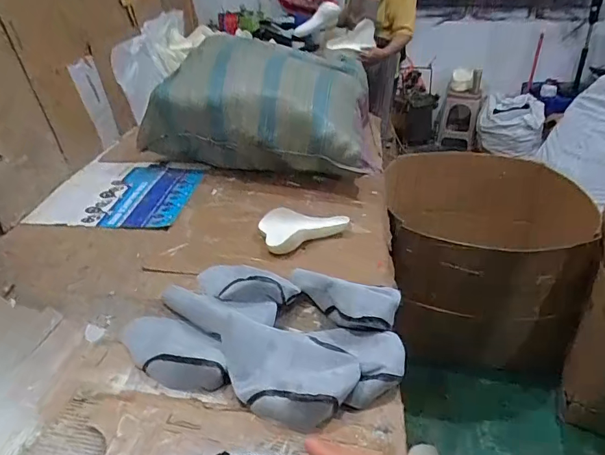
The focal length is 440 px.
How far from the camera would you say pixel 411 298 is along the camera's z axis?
5.362 ft

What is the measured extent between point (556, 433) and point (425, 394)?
0.494 m

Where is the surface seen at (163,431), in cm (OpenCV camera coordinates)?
(-22.5, 33.0, 71.2)

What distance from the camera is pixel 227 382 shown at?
802 millimetres

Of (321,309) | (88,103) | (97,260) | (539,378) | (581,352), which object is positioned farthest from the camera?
(88,103)

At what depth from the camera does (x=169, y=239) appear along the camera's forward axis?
1.369 m

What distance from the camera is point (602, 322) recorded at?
1.356 metres

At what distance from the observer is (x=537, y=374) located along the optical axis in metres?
1.728

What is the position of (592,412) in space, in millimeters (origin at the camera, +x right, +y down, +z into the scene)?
(970, 618, 1469)

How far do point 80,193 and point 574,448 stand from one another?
6.377ft

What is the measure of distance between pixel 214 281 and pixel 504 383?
133.3 centimetres

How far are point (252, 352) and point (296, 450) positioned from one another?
204 millimetres

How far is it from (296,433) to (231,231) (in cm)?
80.3

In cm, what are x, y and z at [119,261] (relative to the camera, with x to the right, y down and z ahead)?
(-52.0, 9.7, 124.9)

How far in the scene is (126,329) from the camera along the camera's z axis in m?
0.983

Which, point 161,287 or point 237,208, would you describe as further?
point 237,208

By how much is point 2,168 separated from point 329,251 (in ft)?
3.839

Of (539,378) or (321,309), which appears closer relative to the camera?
(321,309)

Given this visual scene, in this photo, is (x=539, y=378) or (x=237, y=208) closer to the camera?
(x=237, y=208)

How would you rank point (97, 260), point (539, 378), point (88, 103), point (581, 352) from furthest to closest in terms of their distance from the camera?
point (88, 103)
point (539, 378)
point (581, 352)
point (97, 260)

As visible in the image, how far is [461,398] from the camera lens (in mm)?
1830

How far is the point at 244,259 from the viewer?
1.259 meters

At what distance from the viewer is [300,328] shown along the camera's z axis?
3.370 feet
